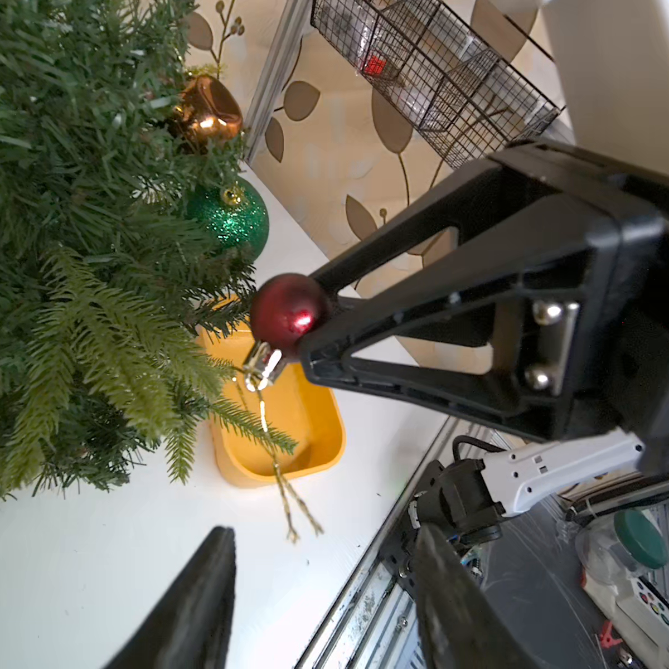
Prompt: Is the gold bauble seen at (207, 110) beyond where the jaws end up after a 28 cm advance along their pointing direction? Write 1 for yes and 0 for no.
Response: 0

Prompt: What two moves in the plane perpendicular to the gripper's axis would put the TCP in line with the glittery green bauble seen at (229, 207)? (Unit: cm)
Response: Shift 5 cm to the left and 5 cm up.

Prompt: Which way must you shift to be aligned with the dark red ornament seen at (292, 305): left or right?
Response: I'd say left.

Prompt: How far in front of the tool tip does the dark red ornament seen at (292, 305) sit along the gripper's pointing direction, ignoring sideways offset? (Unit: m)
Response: About 0.05 m, forward only.

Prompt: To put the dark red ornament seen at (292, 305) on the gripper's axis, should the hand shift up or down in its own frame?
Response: For pointing at the dark red ornament seen at (292, 305), the required vertical shift in gripper coordinates is up.

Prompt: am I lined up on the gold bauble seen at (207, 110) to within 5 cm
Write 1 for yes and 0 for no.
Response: 0

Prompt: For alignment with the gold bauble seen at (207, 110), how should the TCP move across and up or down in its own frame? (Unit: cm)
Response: In the tool frame, pointing the fingers straight at the gold bauble seen at (207, 110) calls for a shift of 6 cm to the left and 10 cm up.

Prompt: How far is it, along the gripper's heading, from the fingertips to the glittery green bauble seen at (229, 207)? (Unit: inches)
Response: 6 in ahead.

